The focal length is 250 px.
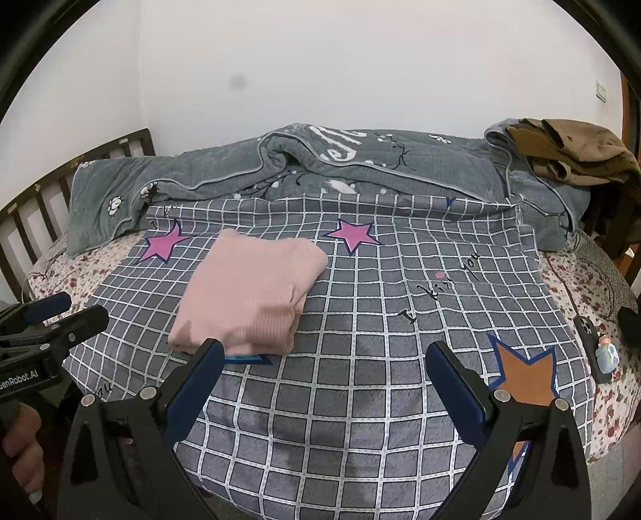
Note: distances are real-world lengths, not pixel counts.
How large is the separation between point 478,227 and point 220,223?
655 millimetres

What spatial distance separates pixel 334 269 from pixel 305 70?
0.787 meters

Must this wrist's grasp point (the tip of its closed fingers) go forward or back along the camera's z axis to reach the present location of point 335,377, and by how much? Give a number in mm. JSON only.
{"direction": "forward", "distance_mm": 142}

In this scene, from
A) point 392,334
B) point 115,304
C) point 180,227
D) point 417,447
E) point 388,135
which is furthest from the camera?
point 388,135

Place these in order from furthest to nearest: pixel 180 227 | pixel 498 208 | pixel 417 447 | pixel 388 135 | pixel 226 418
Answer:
pixel 388 135
pixel 180 227
pixel 498 208
pixel 226 418
pixel 417 447

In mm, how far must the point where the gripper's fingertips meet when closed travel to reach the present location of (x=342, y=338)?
190

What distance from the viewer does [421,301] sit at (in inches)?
14.04

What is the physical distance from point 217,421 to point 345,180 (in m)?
0.557

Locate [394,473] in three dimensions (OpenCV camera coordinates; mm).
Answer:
(73, 215, 191)

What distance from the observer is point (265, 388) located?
0.264m

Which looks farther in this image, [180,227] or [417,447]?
[180,227]

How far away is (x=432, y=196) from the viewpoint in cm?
50.4

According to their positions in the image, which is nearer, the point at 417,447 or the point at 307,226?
the point at 417,447

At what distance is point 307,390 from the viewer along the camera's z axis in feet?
0.856

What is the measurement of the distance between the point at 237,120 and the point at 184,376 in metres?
1.081

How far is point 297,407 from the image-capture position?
246mm

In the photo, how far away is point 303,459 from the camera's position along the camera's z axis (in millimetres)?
213

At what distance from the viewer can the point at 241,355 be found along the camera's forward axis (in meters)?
0.297

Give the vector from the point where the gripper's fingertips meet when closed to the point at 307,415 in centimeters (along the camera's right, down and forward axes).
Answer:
(-2.1, 12.1, 11.0)

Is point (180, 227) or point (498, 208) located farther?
point (180, 227)

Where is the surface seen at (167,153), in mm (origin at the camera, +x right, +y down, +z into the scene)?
(-817, -618, 975)

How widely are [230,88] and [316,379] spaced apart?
1083 millimetres

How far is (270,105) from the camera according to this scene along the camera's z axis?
79.8 cm

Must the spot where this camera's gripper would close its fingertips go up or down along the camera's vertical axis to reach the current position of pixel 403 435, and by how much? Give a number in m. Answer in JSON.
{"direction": "down", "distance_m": 0.139}

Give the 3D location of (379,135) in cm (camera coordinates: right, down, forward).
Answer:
(16.8, -42.8, 67.4)

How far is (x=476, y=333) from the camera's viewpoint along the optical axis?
29.0 cm

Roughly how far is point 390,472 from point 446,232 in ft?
1.652
